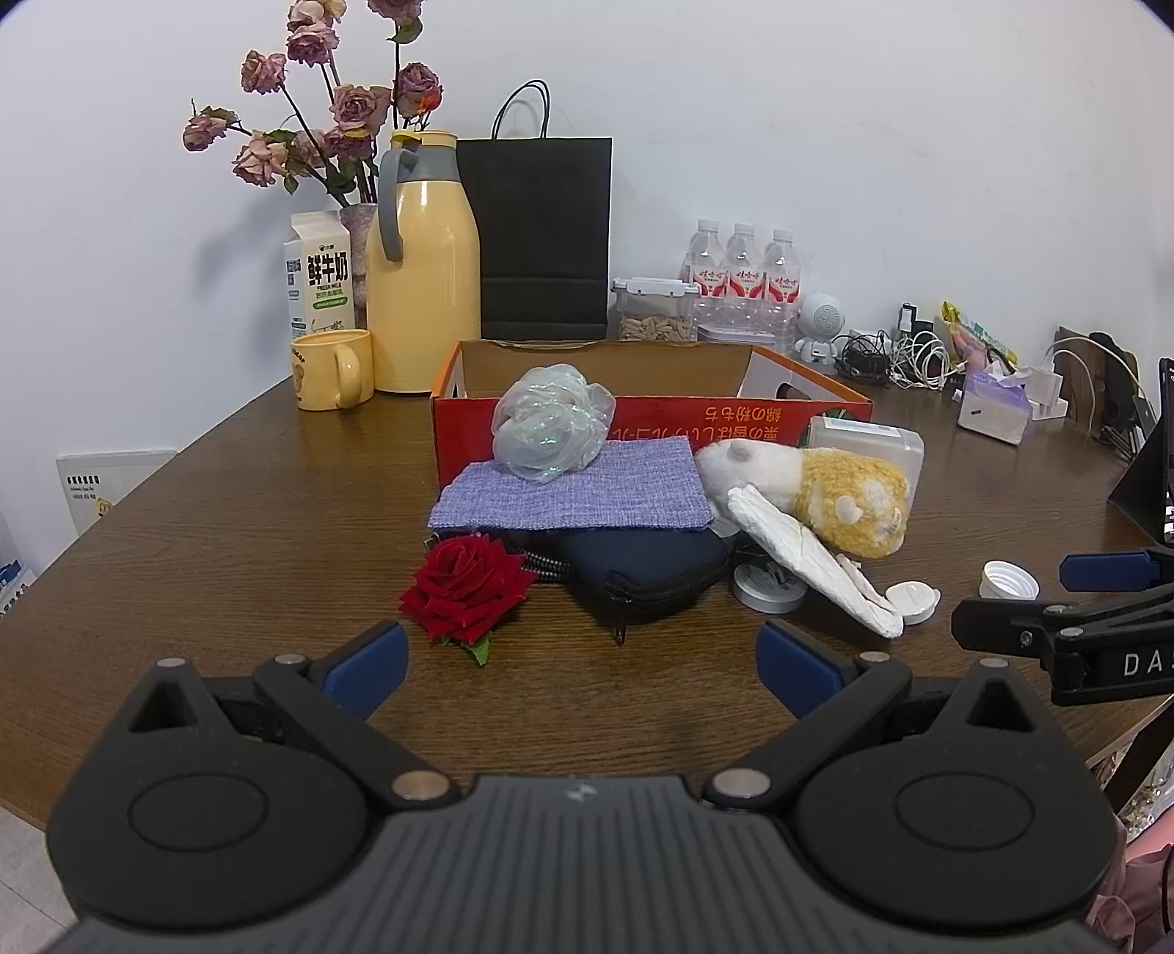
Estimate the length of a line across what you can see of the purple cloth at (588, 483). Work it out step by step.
Physical size ~ 14.0 cm
Opposite edges: (452, 483), (700, 483)
Apparent size = 700 - 452 = 248 px
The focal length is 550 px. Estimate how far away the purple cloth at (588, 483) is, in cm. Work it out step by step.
Distance from the camera = focal length * physical size / apparent size = 550 * 14.0 / 248 = 31.0 cm
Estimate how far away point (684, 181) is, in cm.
75.5
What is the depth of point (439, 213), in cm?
54.7
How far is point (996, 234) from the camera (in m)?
0.790
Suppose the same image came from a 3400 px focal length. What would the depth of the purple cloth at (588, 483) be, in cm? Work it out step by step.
Distance from the camera = focal length * physical size / apparent size = 3400 * 14.0 / 248 = 191.9 cm
